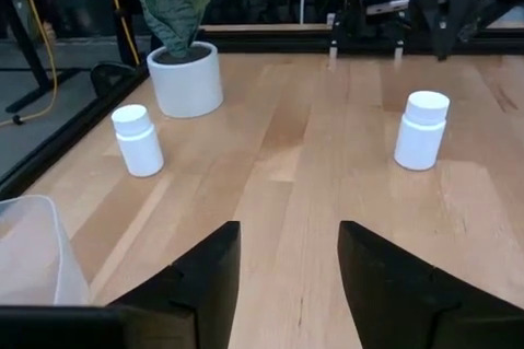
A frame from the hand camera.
How wide should I open the fingers to get around the bottle cap at (x=131, y=123) (centimetres)? Reply in plain English.
The bottle cap at (x=131, y=123) has a width of 3.4 cm.
